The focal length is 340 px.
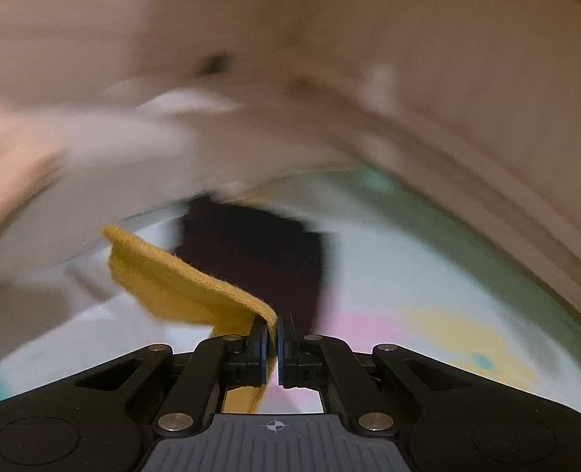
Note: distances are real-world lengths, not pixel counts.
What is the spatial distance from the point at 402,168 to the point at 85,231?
3.031 ft

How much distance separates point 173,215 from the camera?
42.9cm

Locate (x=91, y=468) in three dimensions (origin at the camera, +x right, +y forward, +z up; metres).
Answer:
(-0.034, 0.041, -0.040)

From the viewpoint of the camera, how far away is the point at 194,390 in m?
0.07

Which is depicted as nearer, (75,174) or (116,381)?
(116,381)

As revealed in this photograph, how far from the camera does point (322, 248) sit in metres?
0.52

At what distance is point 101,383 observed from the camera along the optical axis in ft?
0.24

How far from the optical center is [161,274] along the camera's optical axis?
0.509 ft

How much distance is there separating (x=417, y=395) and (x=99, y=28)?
0.66 m

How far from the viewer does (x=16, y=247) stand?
0.21 meters

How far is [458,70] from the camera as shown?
87.6 centimetres

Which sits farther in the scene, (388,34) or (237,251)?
(388,34)

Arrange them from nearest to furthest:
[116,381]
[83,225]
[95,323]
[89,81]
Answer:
1. [116,381]
2. [95,323]
3. [83,225]
4. [89,81]

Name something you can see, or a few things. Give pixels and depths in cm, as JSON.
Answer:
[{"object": "cuff", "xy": [187, 287], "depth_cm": 15.2}]

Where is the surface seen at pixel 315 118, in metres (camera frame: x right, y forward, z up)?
(0.078, 0.981, 0.353)

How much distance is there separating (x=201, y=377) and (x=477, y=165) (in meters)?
1.05

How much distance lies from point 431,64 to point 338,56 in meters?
0.30

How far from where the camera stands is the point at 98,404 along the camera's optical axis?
59 mm
